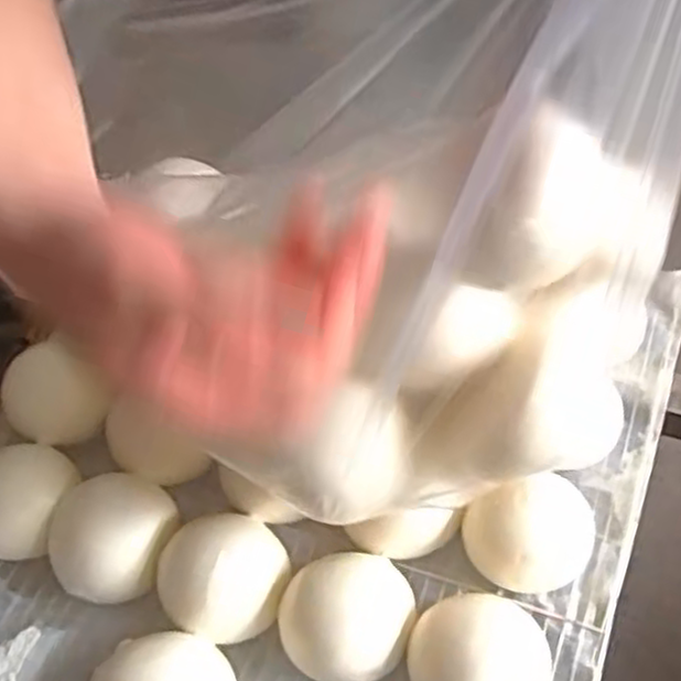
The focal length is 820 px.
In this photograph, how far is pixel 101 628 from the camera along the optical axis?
1.868 ft

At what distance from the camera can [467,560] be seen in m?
0.560

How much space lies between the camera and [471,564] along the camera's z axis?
1.833 ft

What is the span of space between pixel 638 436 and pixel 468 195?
0.365 meters

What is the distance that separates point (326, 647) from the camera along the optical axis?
50.3 centimetres

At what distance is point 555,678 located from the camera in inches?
20.12

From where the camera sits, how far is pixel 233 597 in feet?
1.725

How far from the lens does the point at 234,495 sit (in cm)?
58.3

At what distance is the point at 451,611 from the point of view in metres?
0.499

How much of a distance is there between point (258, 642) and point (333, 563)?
8.3 cm

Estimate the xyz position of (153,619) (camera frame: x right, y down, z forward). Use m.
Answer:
(-0.130, 0.198, 0.569)

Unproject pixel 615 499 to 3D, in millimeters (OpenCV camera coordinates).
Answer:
(202, 118, 574)

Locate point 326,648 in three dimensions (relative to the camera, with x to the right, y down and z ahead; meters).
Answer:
(-0.008, 0.197, 0.502)

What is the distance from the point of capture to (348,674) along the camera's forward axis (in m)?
0.497
